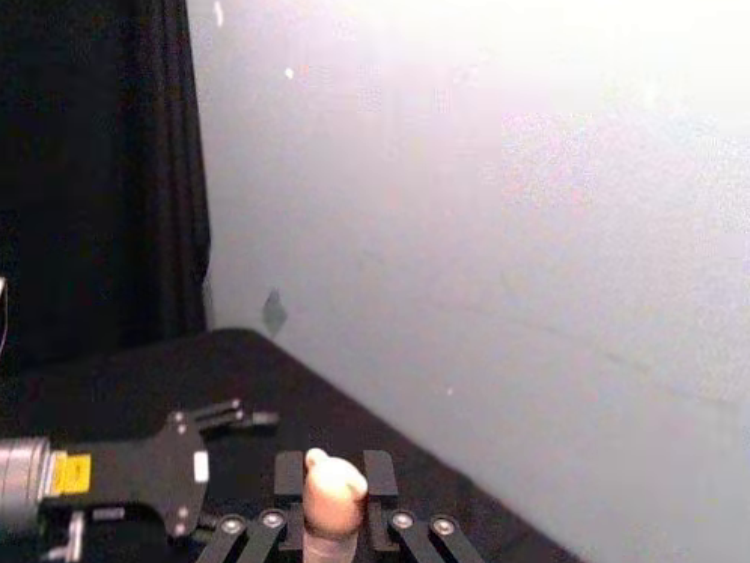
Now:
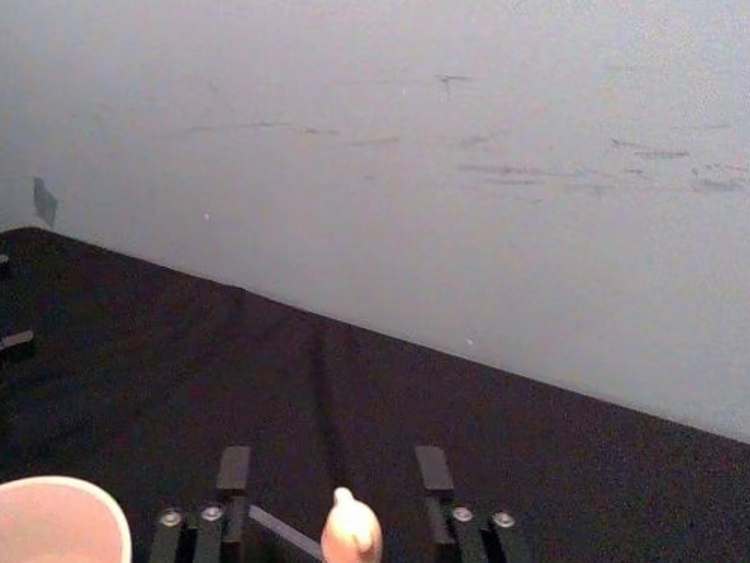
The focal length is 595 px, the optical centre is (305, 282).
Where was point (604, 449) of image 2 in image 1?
out of view
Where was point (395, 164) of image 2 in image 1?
[718, 427]
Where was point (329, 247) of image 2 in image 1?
[593, 477]
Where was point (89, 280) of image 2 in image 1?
[306, 413]
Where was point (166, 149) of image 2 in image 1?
[424, 314]
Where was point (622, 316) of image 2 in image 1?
out of view
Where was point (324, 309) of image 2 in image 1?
[565, 536]
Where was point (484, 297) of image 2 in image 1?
out of view
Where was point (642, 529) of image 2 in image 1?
out of view
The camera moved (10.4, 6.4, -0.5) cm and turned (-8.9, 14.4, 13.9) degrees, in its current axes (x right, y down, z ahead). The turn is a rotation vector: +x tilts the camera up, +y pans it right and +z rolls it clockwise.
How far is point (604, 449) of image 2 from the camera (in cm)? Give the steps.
Match in image 1: out of view, so can't triangulate
Estimated depth ~ 37.7 cm
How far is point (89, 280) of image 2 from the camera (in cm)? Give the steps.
Match in image 1: (306, 413)
Lens distortion: small
With the camera's turn undone = (306, 413) rotated by (8.9, -14.4, -13.9) degrees = (177, 335)
Parallax in x = 177 - 89 = 88 px
Pixels from centre = 177 - 305 = -128 px
Depth = (focal length * move right - pixels from centre * move ahead) / parallax = (595 * 10.4 - (-128) * (-0.5)) / 88 = (6188 - 64) / 88 = 6124 / 88 = 69.6 cm
